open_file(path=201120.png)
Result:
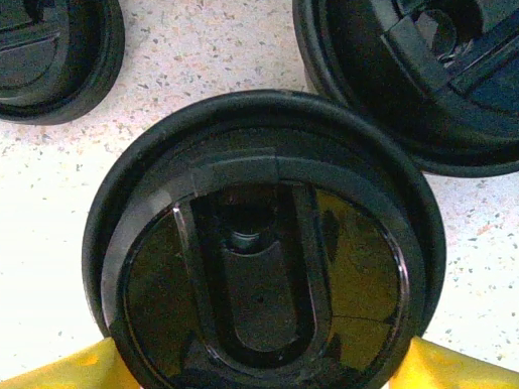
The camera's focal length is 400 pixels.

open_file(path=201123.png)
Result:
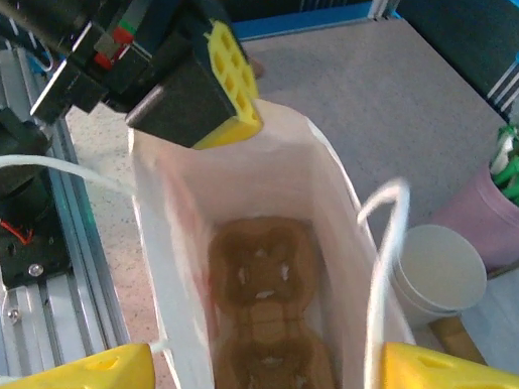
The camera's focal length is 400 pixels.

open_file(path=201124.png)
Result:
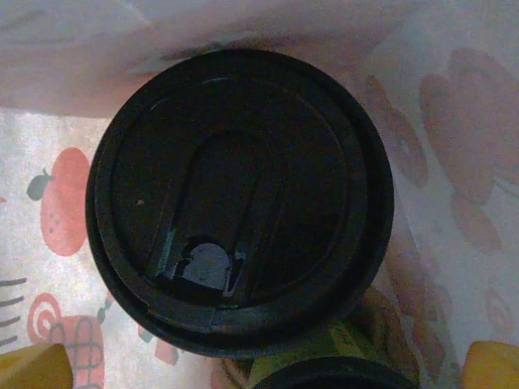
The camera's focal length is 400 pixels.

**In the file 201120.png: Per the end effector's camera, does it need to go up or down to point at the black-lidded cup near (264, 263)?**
Up

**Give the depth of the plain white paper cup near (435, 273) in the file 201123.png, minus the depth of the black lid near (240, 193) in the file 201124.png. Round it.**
11 inches

